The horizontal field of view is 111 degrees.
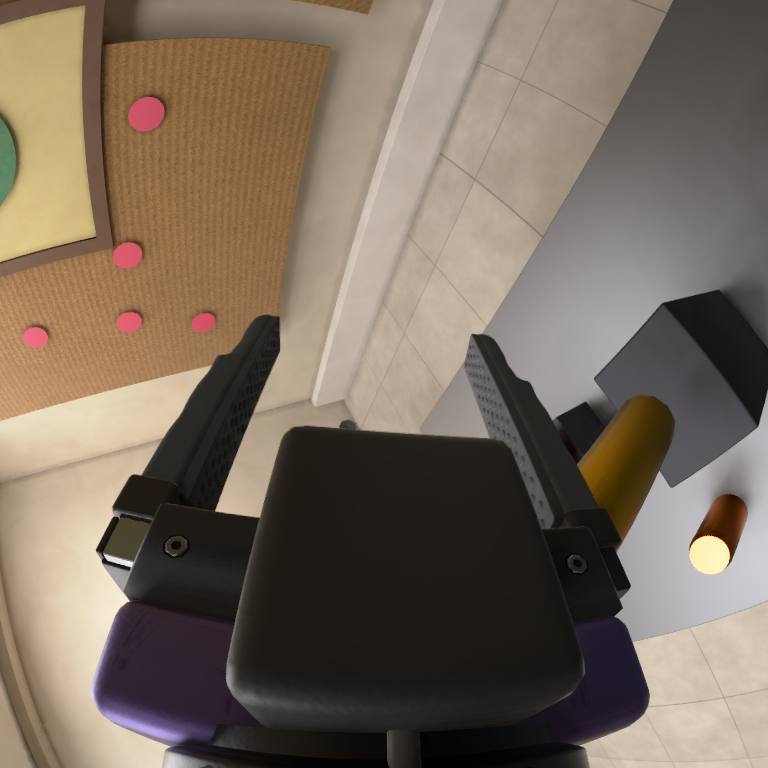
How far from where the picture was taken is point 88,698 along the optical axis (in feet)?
4.38

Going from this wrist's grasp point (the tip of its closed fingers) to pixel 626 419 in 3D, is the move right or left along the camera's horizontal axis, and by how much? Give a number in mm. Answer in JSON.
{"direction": "right", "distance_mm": 120}

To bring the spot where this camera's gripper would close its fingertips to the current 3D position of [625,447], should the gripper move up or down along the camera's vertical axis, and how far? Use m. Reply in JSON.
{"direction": "down", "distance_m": 0.045}

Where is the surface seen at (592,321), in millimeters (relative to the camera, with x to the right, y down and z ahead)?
(278, -83, 474)

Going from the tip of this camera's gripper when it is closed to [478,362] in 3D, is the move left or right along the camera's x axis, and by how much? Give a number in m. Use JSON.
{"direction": "right", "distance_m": 0.041}

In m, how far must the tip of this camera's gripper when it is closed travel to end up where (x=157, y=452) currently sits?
0.10

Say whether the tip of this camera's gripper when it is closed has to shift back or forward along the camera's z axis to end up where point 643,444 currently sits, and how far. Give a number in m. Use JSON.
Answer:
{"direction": "back", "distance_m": 0.021}

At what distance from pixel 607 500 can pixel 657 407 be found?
0.08 meters

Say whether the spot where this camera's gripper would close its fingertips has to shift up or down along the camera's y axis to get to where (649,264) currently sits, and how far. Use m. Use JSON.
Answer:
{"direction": "up", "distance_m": 0.124}

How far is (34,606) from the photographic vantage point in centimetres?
152.2

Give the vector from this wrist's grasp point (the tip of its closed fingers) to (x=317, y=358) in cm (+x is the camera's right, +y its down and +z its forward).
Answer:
(-46.8, -16.3, 261.2)

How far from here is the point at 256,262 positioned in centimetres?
163.9

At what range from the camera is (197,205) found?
1.27 meters

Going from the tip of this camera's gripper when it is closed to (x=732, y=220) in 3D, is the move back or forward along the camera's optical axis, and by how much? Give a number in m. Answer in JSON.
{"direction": "forward", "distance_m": 0.110}

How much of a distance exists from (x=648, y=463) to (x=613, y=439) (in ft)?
0.06

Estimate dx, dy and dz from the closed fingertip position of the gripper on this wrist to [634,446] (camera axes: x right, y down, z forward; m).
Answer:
(0.111, 0.045, -0.023)

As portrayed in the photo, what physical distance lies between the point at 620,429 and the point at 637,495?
0.123 feet

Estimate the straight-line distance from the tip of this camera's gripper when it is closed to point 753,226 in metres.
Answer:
0.42

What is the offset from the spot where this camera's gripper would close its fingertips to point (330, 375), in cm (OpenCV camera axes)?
(-37.8, -4.3, 264.4)

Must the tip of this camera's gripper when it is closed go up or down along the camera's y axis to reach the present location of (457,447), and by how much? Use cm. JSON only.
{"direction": "down", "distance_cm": 2.6}
